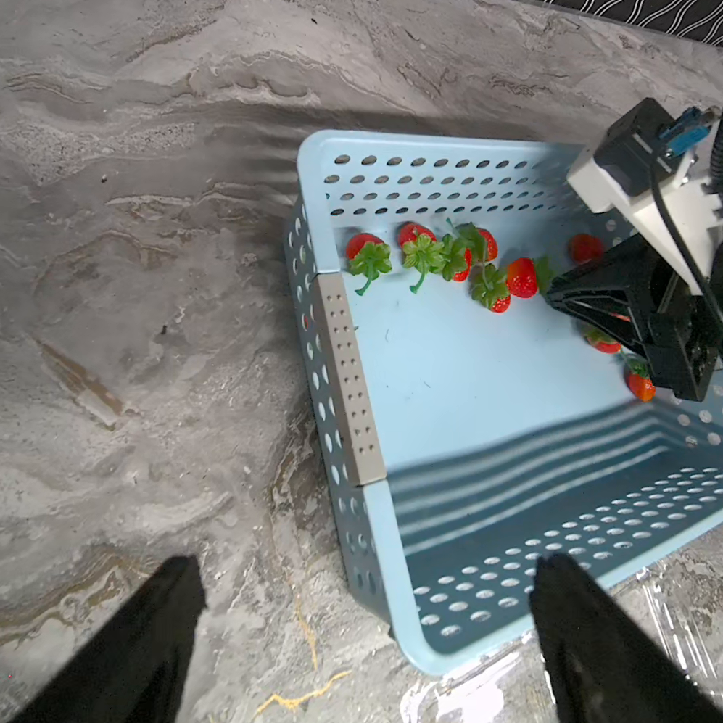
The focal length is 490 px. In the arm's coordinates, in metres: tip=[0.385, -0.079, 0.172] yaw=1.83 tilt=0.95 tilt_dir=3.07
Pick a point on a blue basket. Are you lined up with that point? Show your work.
Blue basket: pixel (497, 452)
Where the gripper would land if lowered straight down: (233, 556)
Offset right in the picture ≈ 0.157 m
Offset up in the picture ≈ 0.053 m
Picture right, in the arm's axes = (cos(yaw), sin(yaw)) = (cos(1.83), sin(1.83)) = (-0.256, 0.967)
Picture up, in the arm's axes = (-sin(yaw), cos(yaw)) = (-0.967, -0.256)
Move = offset right * picture right + offset up * picture up = 0.157 * (-0.256, 0.967) + 0.053 * (-0.967, -0.256) = (-0.091, 0.138) m
New position = tip + move = (0.385, -0.079) + (-0.091, 0.138) = (0.294, 0.059) m
Distance to move = sqrt((-0.091)^2 + 0.138^2) = 0.165 m
Lined up (within 0.02 m)? 0.165 >= 0.02, so no
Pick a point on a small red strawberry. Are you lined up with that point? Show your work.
Small red strawberry: pixel (598, 338)
Where the gripper would land if lowered straight down: (233, 556)
Offset right in the picture ≈ 0.247 m
Offset up in the picture ≈ 0.133 m
Picture right, in the arm's axes = (cos(yaw), sin(yaw)) = (cos(1.83), sin(1.83)) = (-0.256, 0.967)
Picture up, in the arm's axes = (-sin(yaw), cos(yaw)) = (-0.967, -0.256)
Move = offset right * picture right + offset up * picture up = 0.247 * (-0.256, 0.967) + 0.133 * (-0.967, -0.256) = (-0.192, 0.205) m
New position = tip + move = (0.385, -0.079) + (-0.192, 0.205) = (0.193, 0.126) m
Distance to move = sqrt((-0.192)^2 + 0.205^2) = 0.281 m
Lined up (within 0.02 m)? 0.281 >= 0.02, so no
